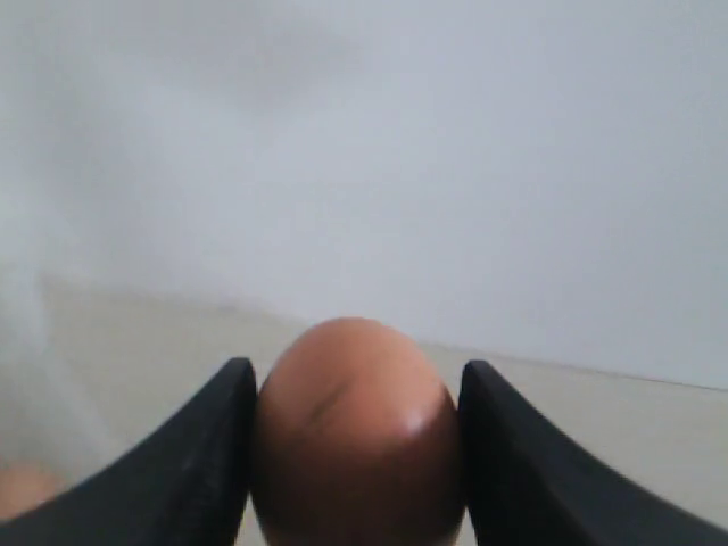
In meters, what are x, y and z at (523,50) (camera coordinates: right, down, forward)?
(0.099, -0.121, 0.345)

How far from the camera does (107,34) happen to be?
401 mm

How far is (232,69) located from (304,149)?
7.4 centimetres

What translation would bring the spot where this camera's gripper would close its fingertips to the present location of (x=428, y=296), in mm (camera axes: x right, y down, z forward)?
(57, 9, 360)

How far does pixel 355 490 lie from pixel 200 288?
0.464 m

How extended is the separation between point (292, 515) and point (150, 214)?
0.440 meters

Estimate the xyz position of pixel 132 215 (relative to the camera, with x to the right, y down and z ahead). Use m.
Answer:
(-0.201, -0.029, 0.495)

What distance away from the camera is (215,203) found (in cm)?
46.9

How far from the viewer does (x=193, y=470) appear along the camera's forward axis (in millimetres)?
78

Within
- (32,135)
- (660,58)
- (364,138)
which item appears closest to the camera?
(660,58)

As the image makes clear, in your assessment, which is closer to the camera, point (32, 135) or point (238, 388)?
point (238, 388)

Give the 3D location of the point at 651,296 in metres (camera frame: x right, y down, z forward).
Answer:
(0.221, 0.036, 0.432)

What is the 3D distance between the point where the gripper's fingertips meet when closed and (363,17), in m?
0.294

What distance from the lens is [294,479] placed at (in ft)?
0.301

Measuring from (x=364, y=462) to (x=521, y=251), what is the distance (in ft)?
1.204

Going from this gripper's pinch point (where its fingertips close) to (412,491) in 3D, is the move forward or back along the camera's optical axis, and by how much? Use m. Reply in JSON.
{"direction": "back", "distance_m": 0.029}

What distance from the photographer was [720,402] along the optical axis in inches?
18.02

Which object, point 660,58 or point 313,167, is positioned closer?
point 660,58

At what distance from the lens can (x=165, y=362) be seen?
18.52 inches

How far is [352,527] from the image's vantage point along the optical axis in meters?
0.089

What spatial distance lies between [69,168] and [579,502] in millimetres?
503

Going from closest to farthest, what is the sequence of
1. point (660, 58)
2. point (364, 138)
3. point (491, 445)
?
point (491, 445) < point (660, 58) < point (364, 138)

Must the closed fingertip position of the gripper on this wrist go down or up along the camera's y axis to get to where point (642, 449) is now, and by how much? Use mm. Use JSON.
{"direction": "down", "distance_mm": 117}

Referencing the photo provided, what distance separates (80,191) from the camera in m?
0.492

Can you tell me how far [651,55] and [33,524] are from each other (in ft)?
1.209

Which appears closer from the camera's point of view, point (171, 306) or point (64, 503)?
point (64, 503)

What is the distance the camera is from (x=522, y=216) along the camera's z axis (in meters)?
0.415
